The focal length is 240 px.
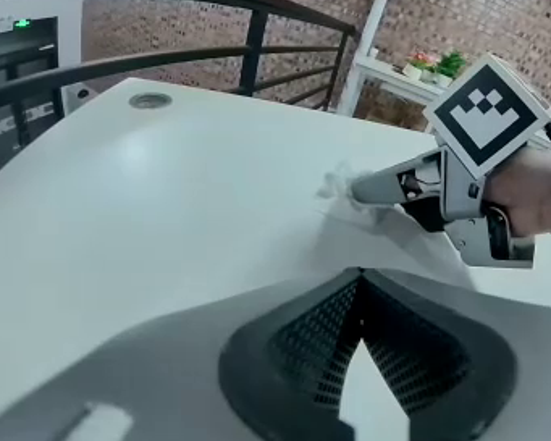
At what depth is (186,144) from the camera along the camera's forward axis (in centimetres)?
29.9

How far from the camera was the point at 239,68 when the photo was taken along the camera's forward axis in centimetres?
258.4

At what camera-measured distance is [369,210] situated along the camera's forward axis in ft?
0.839

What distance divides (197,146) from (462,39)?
2.443m

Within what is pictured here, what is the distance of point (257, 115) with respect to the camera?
38.7cm

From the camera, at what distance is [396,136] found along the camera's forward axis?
421 mm

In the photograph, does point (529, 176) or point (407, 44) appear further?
point (407, 44)

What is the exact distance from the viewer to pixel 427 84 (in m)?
1.230

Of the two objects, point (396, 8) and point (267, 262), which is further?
point (396, 8)

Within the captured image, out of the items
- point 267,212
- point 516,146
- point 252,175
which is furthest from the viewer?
point 252,175

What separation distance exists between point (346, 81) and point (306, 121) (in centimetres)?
212.3

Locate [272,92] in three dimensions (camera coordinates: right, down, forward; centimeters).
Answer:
(-10.5, -142.4, 258.8)

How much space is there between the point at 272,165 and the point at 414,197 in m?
0.171

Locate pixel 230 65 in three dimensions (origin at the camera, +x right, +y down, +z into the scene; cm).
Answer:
(-64.6, -176.7, 261.5)

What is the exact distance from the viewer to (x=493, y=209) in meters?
0.128

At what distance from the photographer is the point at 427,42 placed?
1.489 metres

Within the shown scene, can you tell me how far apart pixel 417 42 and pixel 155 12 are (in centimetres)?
344.3

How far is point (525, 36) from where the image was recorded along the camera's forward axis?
3.114 feet

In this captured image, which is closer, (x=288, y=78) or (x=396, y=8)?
(x=288, y=78)

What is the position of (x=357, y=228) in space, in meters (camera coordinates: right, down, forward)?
(0.080, 0.010, 0.236)

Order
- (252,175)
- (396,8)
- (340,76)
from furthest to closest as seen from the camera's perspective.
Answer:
(340,76) → (396,8) → (252,175)

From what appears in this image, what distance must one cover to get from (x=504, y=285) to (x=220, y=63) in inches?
128.96

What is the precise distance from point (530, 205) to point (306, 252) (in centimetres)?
17.9
